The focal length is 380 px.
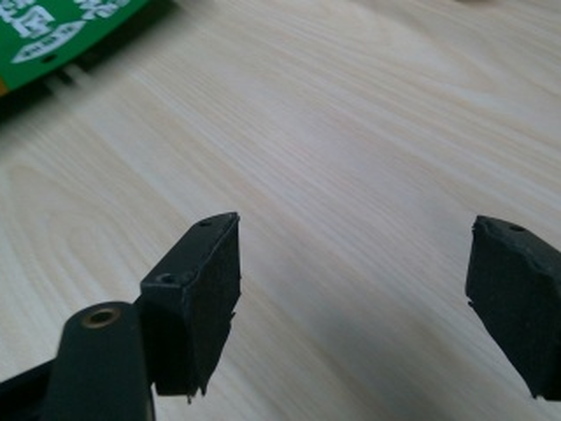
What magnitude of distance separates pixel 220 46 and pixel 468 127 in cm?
13.1

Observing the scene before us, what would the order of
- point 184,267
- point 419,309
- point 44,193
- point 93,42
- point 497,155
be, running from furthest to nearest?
point 93,42
point 44,193
point 497,155
point 419,309
point 184,267

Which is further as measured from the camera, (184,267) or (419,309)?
(419,309)

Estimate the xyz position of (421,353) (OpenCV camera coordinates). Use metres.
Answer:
(0.046, 0.046, 0.119)

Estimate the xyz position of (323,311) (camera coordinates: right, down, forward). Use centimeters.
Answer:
(1.5, 3.5, 13.1)

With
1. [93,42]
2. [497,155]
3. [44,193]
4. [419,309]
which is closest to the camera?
[419,309]

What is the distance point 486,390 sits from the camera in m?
0.111

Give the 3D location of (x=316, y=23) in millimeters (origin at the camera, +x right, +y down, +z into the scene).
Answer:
(19, -98, 199)

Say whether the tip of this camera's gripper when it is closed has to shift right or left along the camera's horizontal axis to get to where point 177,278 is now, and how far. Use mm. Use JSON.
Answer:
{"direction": "left", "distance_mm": 38}

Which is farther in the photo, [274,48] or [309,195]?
[274,48]

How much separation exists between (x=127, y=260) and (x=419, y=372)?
11.5 cm

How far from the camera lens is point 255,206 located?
6.12 inches

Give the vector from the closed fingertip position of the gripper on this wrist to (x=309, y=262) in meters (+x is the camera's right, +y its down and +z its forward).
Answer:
(-0.009, 0.013, 0.029)

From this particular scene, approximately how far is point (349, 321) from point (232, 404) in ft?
0.151

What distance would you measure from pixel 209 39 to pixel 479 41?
0.137 metres

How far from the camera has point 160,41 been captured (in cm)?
21.3

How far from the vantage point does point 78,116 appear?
7.76 inches

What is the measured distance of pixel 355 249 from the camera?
13.9 cm

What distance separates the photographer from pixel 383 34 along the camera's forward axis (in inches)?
7.35

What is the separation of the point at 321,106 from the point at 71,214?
0.118 m

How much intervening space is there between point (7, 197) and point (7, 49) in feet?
0.291

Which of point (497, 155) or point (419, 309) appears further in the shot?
point (497, 155)

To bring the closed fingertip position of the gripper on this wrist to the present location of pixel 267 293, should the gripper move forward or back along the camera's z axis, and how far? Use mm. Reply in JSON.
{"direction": "forward", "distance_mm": 27}

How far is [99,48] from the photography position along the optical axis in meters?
0.220

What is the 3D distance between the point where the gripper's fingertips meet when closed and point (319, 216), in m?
0.037

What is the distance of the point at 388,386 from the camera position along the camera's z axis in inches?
4.59

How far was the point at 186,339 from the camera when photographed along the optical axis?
68mm
